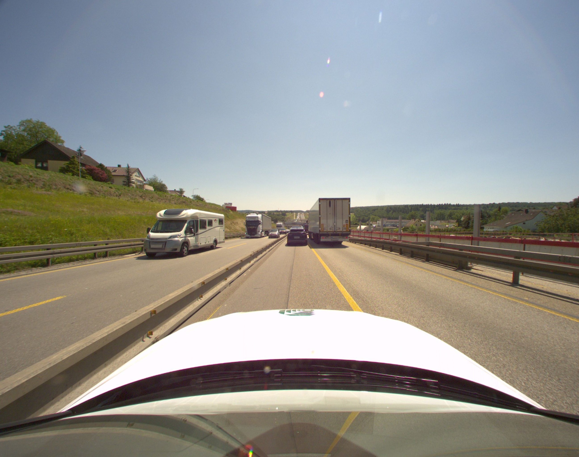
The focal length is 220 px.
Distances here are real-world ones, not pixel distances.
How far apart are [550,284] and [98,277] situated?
1312 centimetres

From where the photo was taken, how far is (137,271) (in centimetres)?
777

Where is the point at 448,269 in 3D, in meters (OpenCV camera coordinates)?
(5.44, 1.48, 7.62)

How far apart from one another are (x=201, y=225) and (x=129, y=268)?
5697 mm

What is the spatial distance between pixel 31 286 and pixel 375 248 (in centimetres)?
1672

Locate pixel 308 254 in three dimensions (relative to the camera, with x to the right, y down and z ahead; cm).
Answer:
(84, 154, 1246)

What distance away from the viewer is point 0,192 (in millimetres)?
21820

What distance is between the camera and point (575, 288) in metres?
5.29

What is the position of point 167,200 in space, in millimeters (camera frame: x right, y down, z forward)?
(-32796, -6784, 56479)

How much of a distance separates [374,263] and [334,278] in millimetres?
3527

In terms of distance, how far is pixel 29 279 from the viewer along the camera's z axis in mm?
6722

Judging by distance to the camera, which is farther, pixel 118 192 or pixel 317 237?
pixel 118 192

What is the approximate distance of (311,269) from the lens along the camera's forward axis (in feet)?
26.1

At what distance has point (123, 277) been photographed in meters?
6.79

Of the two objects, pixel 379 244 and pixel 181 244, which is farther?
pixel 379 244

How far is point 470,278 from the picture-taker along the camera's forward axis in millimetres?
6309

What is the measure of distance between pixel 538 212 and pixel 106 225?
99870 mm

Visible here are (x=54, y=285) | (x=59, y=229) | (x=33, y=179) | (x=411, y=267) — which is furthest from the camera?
(x=33, y=179)

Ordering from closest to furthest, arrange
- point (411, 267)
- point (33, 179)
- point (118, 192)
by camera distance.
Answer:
point (411, 267) → point (33, 179) → point (118, 192)

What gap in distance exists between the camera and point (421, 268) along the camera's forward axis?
7.93 metres

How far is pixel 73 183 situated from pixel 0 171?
27.4 feet

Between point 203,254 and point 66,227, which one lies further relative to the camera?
point 66,227

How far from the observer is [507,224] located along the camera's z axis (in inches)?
2640
